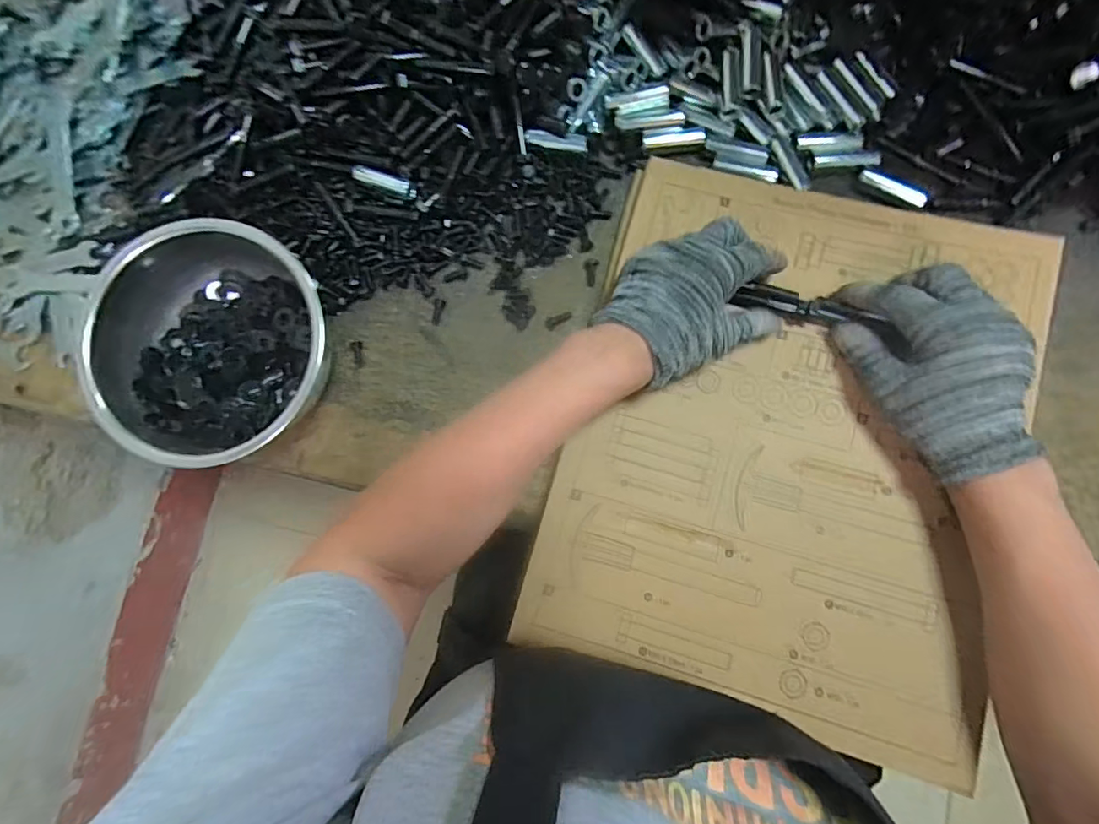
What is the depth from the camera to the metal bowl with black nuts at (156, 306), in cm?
37.2
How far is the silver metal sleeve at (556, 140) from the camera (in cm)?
40.3
